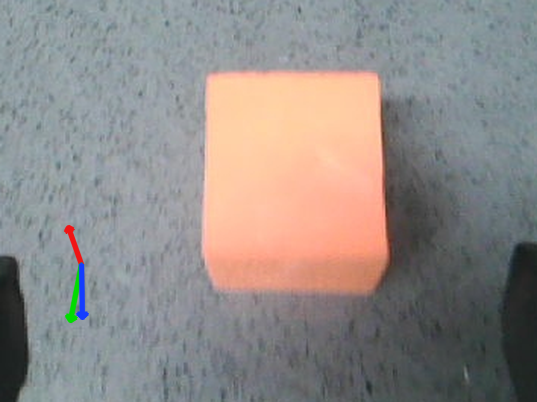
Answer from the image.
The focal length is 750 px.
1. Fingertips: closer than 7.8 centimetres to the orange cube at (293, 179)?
no
